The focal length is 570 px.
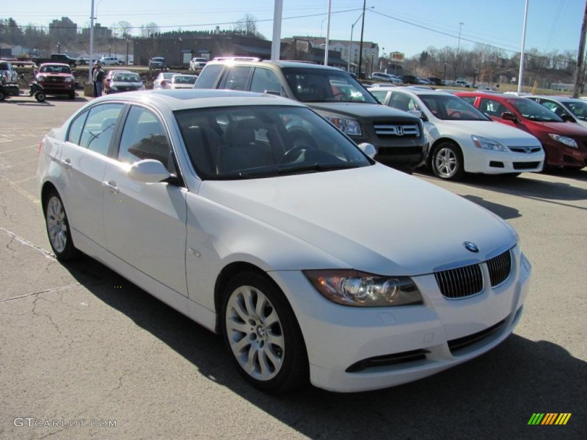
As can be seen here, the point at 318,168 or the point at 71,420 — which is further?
the point at 318,168

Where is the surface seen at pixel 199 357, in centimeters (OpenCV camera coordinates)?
(-62, 91, 377)

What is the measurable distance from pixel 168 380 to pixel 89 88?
1438 inches

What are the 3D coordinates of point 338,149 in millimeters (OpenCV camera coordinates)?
(373, -582, 4707)

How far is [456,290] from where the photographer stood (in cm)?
305

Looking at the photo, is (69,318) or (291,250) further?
(69,318)

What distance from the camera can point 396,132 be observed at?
870 centimetres

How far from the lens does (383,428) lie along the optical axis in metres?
3.00

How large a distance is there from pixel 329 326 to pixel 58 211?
3.55 m

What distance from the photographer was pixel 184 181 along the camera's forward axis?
379 centimetres

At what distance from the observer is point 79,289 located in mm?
4910

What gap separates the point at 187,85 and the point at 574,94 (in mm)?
19406

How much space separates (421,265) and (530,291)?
99.1 inches

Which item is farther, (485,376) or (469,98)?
(469,98)

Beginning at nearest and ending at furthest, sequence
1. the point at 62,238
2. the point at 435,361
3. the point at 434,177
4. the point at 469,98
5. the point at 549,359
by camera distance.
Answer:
the point at 435,361 < the point at 549,359 < the point at 62,238 < the point at 434,177 < the point at 469,98

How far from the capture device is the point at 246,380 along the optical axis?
11.2 ft

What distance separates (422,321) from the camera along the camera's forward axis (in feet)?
9.52

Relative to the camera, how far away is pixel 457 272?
10.1ft

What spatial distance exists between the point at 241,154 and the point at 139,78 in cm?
3200

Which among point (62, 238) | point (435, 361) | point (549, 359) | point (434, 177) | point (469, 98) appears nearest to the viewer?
point (435, 361)

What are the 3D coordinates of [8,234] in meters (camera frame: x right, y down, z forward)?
(-3.19, 0.16, 6.36)

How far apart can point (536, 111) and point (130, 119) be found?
1097 cm

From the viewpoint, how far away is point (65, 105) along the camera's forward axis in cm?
2781
